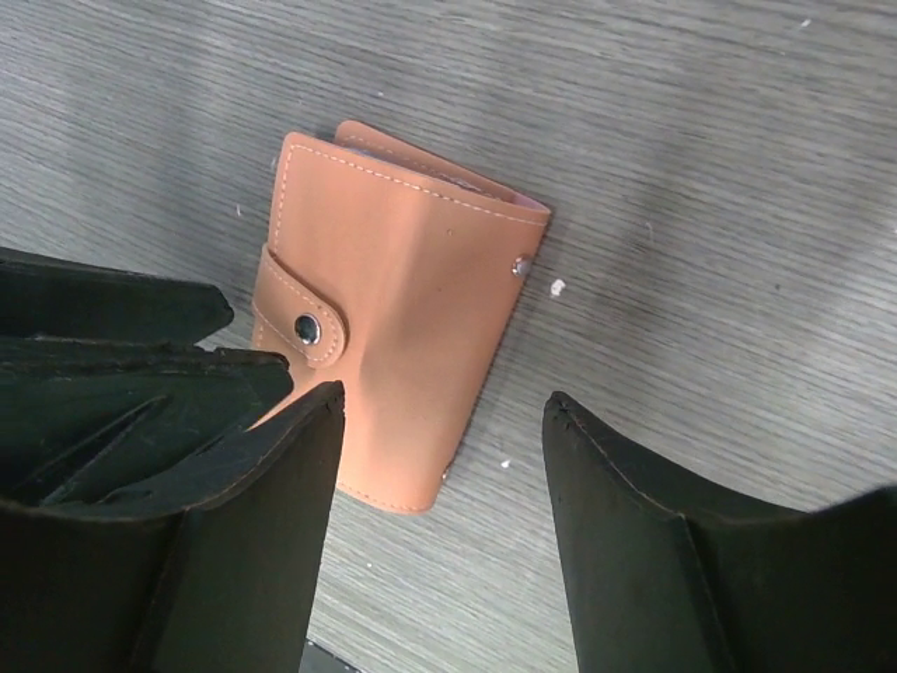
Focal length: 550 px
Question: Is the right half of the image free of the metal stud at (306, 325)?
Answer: yes

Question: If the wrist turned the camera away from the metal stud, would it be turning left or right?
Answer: right

